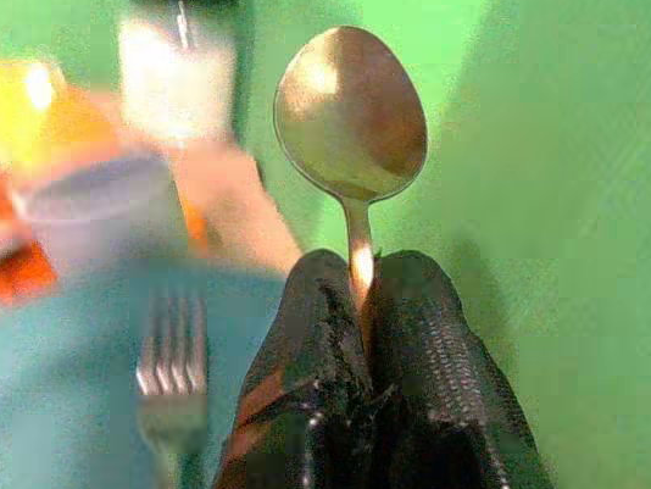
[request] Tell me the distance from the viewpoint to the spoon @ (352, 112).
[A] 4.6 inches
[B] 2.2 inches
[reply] A
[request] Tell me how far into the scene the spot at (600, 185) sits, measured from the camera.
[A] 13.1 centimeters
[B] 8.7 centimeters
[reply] A
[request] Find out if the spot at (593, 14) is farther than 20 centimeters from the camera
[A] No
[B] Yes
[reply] A
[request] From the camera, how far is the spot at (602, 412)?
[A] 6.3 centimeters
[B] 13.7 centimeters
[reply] B
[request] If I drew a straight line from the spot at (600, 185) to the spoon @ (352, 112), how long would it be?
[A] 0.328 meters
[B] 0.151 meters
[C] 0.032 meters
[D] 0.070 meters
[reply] D
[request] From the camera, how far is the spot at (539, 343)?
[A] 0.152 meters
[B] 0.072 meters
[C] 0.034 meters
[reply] A
